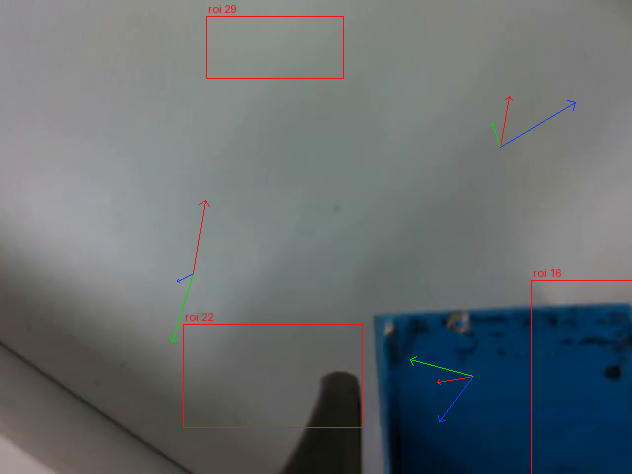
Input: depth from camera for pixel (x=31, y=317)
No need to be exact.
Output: roughly 17 cm
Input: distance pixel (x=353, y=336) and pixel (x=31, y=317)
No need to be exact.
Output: roughly 9 cm
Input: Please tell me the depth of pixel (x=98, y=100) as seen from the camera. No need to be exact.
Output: roughly 18 cm
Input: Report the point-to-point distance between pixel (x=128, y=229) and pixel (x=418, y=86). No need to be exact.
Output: roughly 10 cm
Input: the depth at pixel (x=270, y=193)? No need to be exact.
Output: roughly 18 cm
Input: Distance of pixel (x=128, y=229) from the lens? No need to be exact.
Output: roughly 18 cm
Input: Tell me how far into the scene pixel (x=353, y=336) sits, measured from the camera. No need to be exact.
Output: roughly 17 cm
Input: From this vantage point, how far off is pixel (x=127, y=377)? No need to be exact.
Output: roughly 17 cm
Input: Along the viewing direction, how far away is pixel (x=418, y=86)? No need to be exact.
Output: roughly 18 cm
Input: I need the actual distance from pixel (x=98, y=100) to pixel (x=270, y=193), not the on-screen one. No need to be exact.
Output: roughly 6 cm
